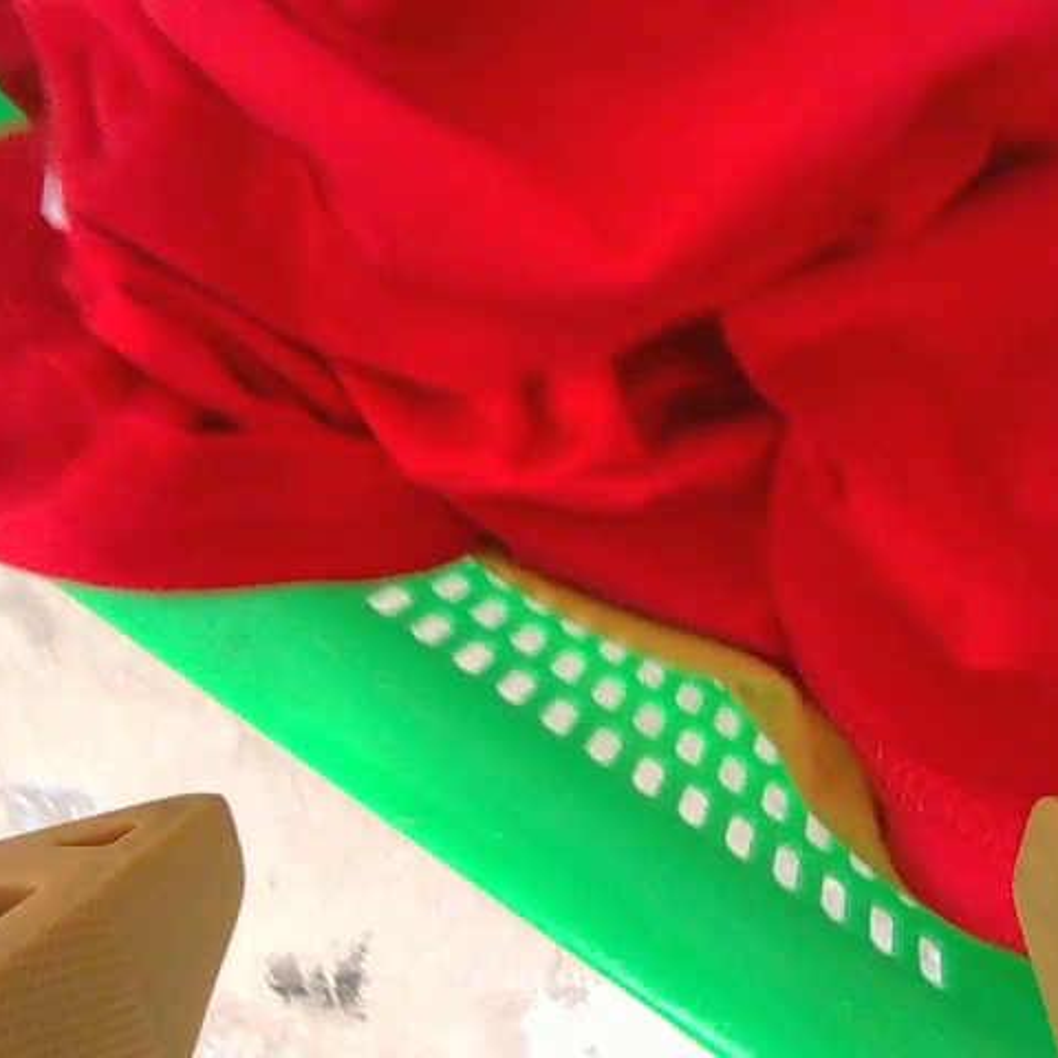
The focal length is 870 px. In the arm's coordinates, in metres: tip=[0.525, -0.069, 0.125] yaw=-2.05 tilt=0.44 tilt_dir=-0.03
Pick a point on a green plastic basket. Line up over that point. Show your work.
Green plastic basket: pixel (589, 781)
Where the gripper would land: (672, 747)
Offset right in the picture ≈ -0.009 m
Offset up in the picture ≈ -0.001 m
Picture right, in the arm's axes = (cos(yaw), sin(yaw)) = (cos(-2.05), sin(-2.05)) = (-0.461, -0.887)
Picture up, in the arm's axes = (-sin(yaw), cos(yaw)) = (0.887, -0.461)
Move = offset right * picture right + offset up * picture up = -0.009 * (-0.461, -0.887) + (-0.001) * (0.887, -0.461) = (0.003, 0.008) m
Goal = tip + move = (0.525, -0.069) + (0.003, 0.008) = (0.528, -0.061) m
Distance to move = sqrt(0.003^2 + 0.008^2) = 0.009 m
Lined up already (within 0.02 m)? 0.009 < 0.02, so yes
